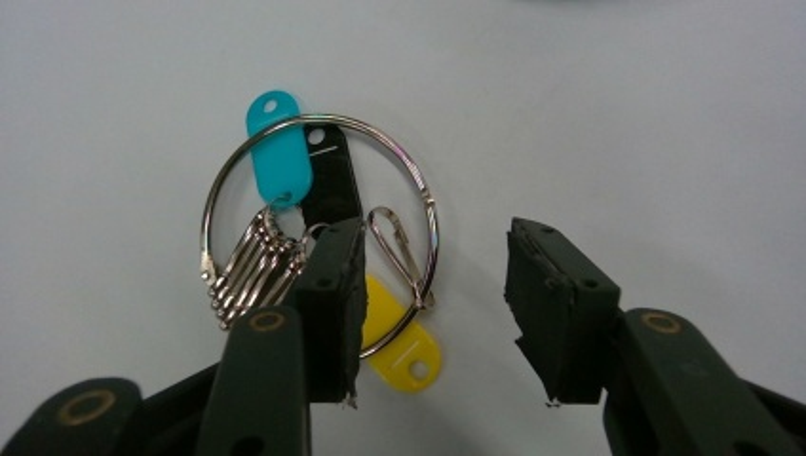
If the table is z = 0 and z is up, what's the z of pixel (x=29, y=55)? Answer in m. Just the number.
0.000

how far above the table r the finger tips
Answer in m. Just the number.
0.036

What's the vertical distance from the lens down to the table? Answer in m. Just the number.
0.148

